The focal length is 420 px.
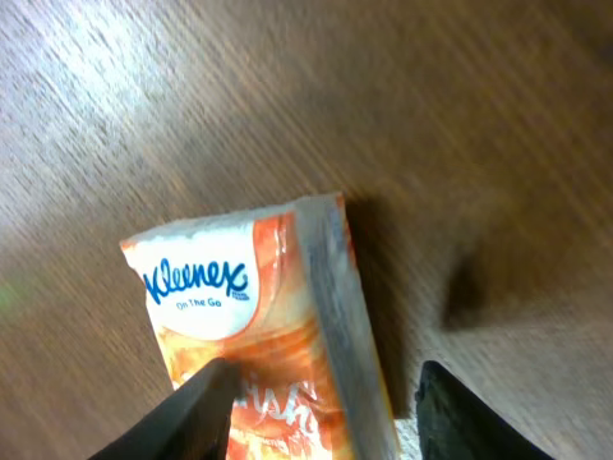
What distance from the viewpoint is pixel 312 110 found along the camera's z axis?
101mm

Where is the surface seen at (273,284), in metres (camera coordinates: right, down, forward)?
(-0.006, 0.010, 0.080)

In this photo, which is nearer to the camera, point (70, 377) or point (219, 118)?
point (219, 118)

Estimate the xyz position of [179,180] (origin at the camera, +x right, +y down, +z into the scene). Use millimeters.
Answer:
(-37, -14, 123)

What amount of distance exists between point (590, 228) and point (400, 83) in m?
0.051

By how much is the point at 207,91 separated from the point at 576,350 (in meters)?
0.111

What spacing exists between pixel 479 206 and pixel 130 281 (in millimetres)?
113

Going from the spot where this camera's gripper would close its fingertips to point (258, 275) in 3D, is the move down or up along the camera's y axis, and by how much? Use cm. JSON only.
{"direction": "up", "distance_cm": 2.6}

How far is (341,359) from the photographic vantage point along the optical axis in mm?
87

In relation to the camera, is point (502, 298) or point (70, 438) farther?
point (70, 438)

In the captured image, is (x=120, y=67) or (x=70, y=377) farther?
(x=70, y=377)

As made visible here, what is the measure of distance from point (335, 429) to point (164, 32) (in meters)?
0.107

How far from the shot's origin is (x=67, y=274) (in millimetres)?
155

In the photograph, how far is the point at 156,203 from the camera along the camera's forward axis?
0.423 ft

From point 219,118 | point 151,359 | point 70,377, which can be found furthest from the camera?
point 70,377

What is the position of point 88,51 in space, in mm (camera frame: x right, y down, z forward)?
(-64, -53, 124)

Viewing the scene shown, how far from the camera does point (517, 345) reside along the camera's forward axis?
0.097m

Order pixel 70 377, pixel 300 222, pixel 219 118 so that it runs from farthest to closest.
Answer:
pixel 70 377
pixel 219 118
pixel 300 222

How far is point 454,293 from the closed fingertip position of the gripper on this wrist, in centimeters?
3.8

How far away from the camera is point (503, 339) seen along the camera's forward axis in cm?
9.8

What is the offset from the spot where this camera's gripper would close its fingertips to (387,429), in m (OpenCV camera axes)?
(0.017, 0.018, 0.012)

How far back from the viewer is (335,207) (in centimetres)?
9.6

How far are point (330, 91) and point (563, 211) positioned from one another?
0.059 meters

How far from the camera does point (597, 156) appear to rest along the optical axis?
8.1 cm

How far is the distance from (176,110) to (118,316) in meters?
0.079

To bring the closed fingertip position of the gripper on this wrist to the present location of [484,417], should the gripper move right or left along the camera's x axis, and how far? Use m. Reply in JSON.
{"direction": "right", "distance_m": 0.025}

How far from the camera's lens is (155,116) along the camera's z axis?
121mm
